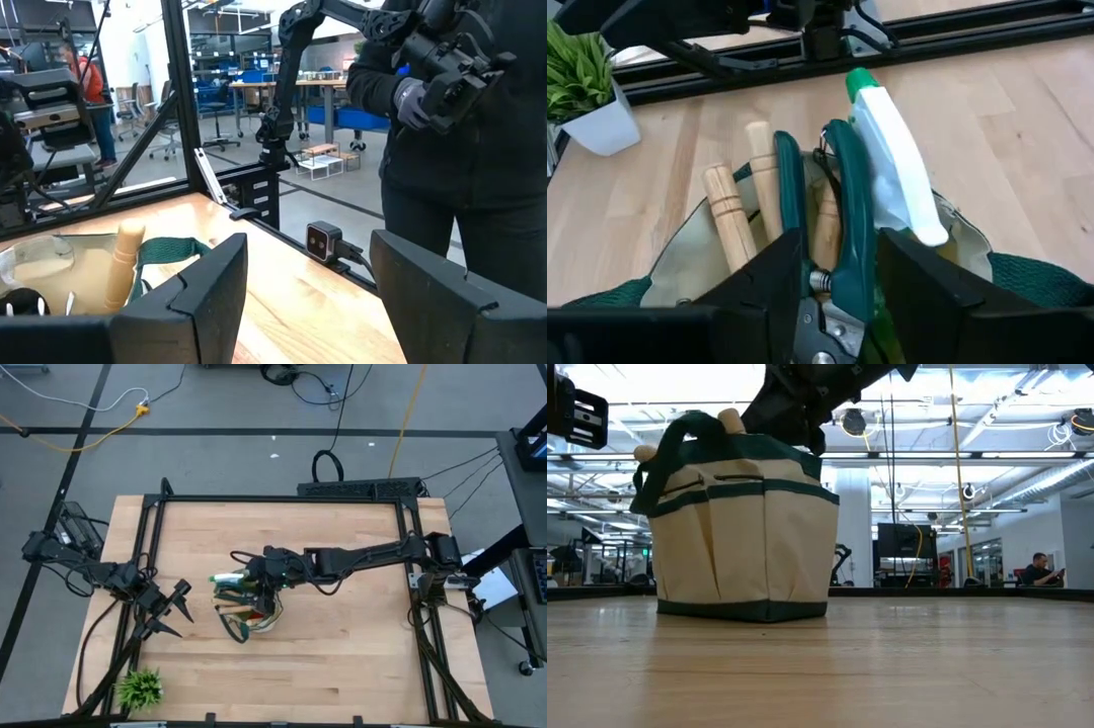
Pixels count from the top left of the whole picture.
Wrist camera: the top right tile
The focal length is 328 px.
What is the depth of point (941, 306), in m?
0.064
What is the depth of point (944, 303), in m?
0.063
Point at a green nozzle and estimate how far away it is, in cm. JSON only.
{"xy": [860, 80], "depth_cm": 15.9}
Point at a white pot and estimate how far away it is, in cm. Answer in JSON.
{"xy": [600, 128], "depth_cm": 37.1}
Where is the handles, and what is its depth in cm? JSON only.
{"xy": [858, 265], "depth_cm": 14.6}
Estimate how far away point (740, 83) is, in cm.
44.8
